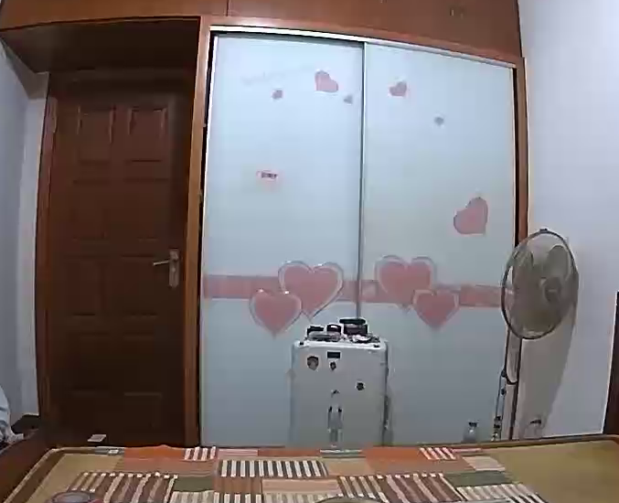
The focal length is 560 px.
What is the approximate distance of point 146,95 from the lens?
2916 millimetres

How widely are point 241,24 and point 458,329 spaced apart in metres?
1.684

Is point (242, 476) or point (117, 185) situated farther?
point (117, 185)

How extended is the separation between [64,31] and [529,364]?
2.628 metres

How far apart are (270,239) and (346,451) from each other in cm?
108.6

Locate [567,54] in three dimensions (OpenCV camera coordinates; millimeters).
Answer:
(1095, -901, 2166)

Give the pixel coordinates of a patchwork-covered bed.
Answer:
(315, 492)

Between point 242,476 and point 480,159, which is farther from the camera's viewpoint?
point 480,159

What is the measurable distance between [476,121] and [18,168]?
2.325 meters

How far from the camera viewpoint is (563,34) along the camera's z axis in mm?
2187

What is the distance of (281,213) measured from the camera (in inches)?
94.64

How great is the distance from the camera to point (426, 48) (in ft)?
8.220

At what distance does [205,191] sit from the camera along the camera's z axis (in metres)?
2.369

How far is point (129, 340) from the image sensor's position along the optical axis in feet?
9.273

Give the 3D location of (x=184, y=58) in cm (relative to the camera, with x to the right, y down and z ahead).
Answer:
(-64.7, -103.7, 280.0)

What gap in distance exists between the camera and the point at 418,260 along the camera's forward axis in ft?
8.071

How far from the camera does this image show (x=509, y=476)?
131.8 cm

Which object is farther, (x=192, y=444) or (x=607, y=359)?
(x=192, y=444)
